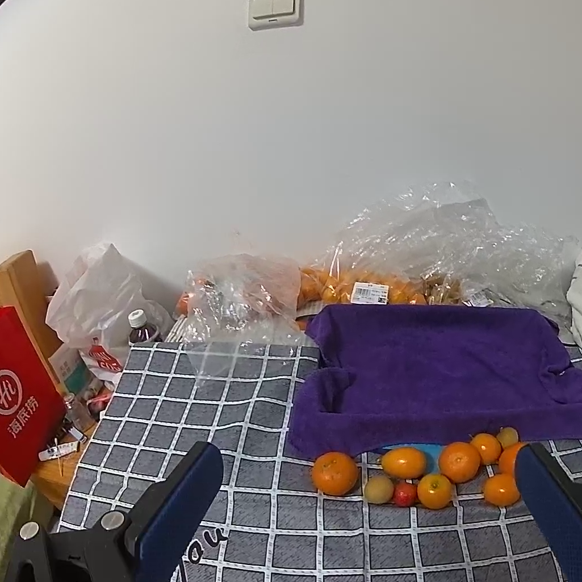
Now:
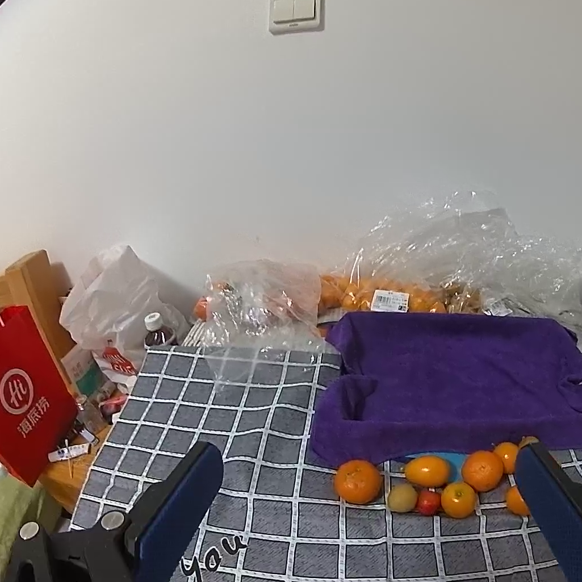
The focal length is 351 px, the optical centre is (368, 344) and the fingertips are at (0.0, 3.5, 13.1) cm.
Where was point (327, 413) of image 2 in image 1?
[305, 406]
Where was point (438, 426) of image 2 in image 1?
[416, 418]
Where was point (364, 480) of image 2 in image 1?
[340, 471]
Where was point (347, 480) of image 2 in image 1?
[323, 471]
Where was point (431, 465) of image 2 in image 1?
[408, 456]
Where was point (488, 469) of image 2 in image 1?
[465, 460]
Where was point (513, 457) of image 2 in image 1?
[494, 450]
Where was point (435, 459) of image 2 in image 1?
[411, 450]
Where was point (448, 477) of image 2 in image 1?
[424, 468]
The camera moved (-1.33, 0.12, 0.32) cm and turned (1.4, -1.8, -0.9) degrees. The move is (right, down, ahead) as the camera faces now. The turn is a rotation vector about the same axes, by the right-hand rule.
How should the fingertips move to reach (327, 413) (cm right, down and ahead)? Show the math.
Match in image 1: (305, 406)
Lens distortion: too large to triangulate
Depth by eye ~ 34.4 cm
Right of the camera ~ -4.1 cm
Down from the camera ~ 6.9 cm
Offset = (right, down, depth) - fingertips = (-4.1, 6.9, 34.4) - (0.0, 3.5, 13.1) = (-4.1, 3.4, 21.3) cm
Is that point where the fingertips would close? no
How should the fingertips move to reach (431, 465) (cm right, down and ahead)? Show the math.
Match in image 1: (408, 456)
Lens distortion: too large to triangulate
Depth by eye ~ 30.5 cm
Right of the camera ~ 5.8 cm
Down from the camera ~ 11.1 cm
Offset = (right, down, depth) - fingertips = (5.8, 11.1, 30.5) - (0.0, 3.5, 13.1) = (5.8, 7.6, 17.4) cm
Is that point where the fingertips would close? no
